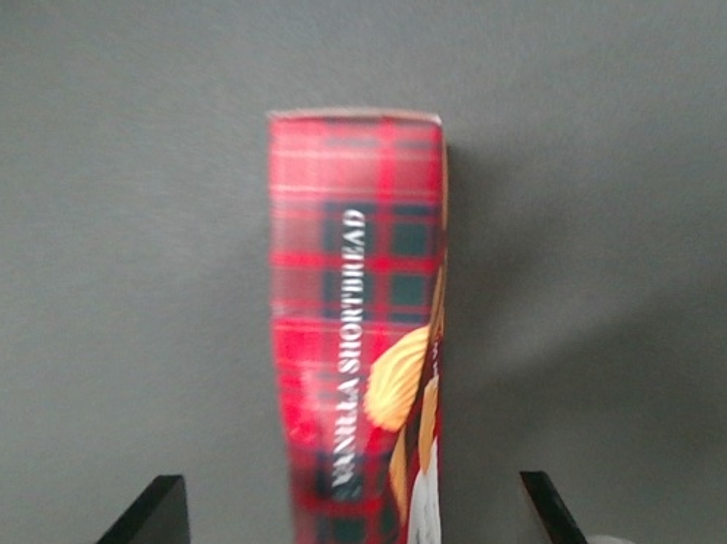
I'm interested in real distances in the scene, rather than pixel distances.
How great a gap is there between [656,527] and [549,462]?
55mm

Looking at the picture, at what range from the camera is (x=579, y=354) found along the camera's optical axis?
231mm

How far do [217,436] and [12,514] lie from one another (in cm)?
11.2

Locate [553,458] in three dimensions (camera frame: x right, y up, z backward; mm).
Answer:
(82, -80, -237)

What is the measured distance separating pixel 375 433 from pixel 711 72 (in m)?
0.191

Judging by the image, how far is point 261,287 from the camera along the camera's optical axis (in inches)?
9.65

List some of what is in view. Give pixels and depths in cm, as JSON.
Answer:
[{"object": "red cookie box", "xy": [357, 347], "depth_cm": 12.8}]

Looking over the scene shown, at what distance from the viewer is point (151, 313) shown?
0.829 feet

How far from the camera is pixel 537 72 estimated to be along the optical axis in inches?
8.67

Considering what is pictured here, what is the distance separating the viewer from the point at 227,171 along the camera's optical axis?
0.241m

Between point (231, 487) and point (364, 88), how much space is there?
0.605 feet

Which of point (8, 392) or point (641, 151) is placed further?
point (8, 392)

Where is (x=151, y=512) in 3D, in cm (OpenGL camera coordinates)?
(-4.8, -5.4, -12.7)

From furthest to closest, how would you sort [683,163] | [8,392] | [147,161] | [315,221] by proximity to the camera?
1. [8,392]
2. [147,161]
3. [683,163]
4. [315,221]

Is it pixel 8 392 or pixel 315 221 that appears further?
pixel 8 392

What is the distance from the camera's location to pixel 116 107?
0.243 m

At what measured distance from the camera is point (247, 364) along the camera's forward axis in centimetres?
25.0

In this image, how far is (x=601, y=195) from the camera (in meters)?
0.222
